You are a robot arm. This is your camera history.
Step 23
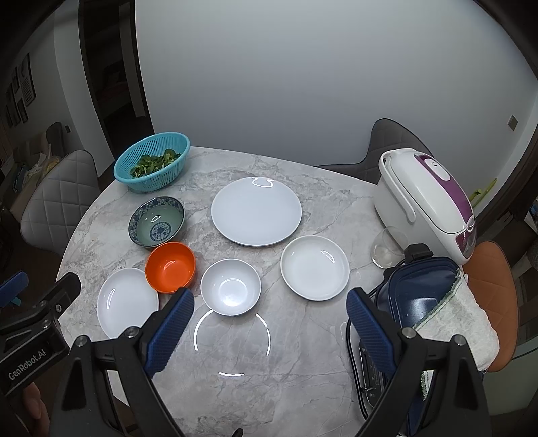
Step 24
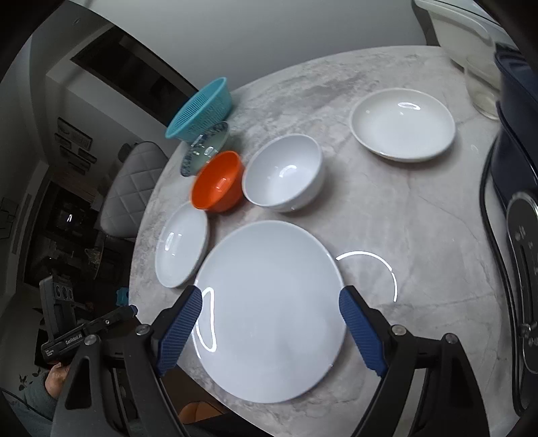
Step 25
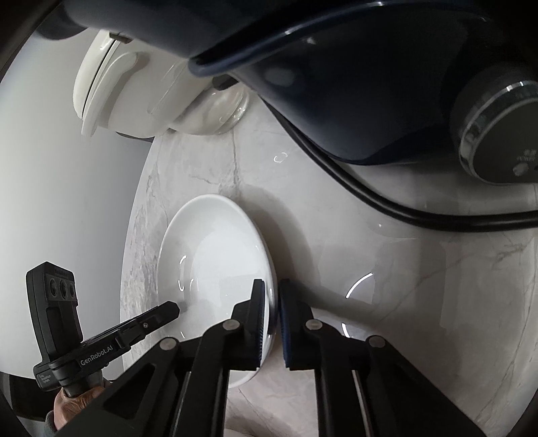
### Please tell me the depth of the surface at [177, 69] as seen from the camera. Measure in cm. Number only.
15.6

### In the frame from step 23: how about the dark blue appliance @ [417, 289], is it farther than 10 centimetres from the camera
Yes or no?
Yes

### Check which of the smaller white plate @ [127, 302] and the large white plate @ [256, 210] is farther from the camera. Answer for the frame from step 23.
large white plate

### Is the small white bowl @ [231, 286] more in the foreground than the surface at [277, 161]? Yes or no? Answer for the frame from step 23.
Yes

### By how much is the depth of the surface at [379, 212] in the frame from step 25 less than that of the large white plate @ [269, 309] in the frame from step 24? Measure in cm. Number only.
13.1

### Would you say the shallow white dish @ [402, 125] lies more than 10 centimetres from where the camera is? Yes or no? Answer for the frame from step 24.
Yes

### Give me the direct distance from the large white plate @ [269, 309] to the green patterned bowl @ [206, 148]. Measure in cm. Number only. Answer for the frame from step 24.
39.7

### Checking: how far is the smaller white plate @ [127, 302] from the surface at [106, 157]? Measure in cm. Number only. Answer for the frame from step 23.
221.9

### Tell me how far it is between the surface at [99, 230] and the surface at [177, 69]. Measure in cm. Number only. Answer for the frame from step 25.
78.1

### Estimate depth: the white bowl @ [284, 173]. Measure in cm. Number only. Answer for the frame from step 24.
29.0

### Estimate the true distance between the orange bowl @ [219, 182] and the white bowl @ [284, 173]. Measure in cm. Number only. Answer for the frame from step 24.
14.0

